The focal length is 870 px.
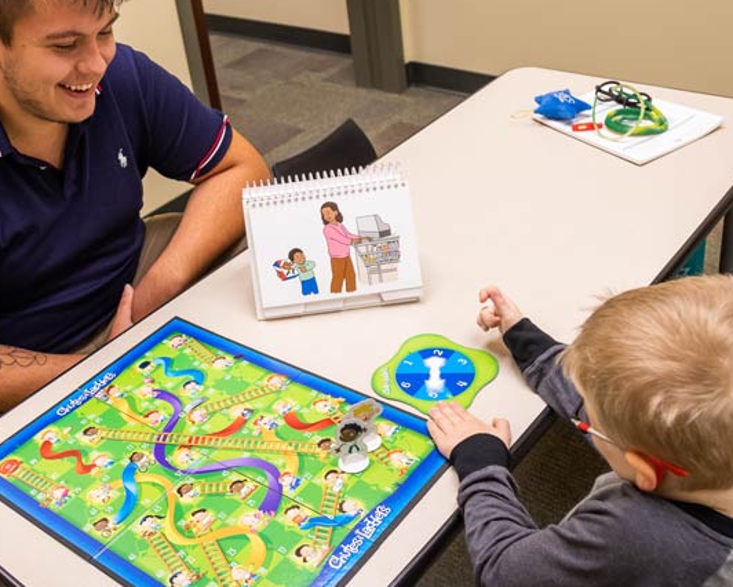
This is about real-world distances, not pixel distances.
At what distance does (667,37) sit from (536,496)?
1.91 m

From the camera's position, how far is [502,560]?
92 centimetres

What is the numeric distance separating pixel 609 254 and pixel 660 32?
2042mm

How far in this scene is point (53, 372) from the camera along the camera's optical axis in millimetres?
1416

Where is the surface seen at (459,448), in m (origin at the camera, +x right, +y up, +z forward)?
(0.11, -0.18, 1.02)

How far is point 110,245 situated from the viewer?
1638 mm

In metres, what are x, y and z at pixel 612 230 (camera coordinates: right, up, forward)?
(0.40, 0.10, 1.43)

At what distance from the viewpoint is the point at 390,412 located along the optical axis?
3.65ft

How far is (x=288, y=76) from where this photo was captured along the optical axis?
412 cm

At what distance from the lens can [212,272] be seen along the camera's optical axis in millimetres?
1498

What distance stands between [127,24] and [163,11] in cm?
16

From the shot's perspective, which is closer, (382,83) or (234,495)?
(234,495)

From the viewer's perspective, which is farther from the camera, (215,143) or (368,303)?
(215,143)

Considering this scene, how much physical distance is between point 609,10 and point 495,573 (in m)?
2.72

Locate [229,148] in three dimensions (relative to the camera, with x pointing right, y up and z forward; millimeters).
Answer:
(-279, 295, 1768)

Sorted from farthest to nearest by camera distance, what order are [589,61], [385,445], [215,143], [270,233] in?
[589,61], [215,143], [270,233], [385,445]

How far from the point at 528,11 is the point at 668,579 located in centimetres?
293

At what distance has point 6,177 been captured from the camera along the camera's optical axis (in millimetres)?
1413

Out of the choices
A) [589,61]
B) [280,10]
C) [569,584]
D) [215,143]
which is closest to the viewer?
[569,584]

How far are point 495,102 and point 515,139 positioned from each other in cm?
19

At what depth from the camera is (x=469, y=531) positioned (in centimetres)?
95

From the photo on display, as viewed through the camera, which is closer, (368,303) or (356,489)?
(356,489)

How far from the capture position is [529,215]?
1487 mm
